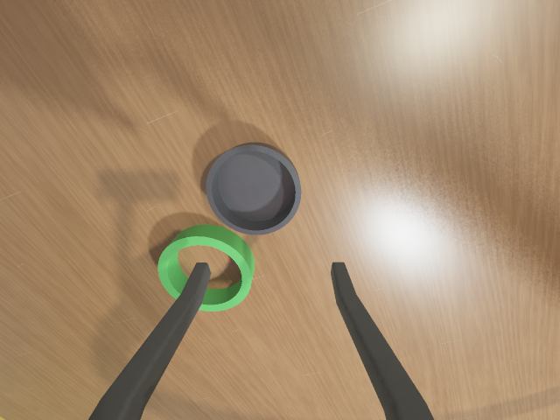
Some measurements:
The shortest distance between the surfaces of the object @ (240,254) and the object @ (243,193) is 1.7cm.
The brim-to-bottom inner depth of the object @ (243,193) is 1.8cm.
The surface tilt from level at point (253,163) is 0°.
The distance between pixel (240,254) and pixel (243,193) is 5.8cm.
